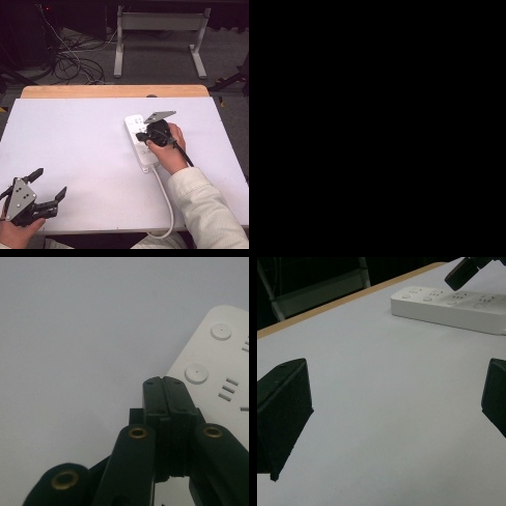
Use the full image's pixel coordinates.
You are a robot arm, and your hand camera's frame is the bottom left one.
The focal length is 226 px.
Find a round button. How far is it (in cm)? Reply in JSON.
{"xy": [196, 372], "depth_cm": 14.5}
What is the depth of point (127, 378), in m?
0.18
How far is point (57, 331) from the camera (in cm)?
21.0
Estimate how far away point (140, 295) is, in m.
0.23
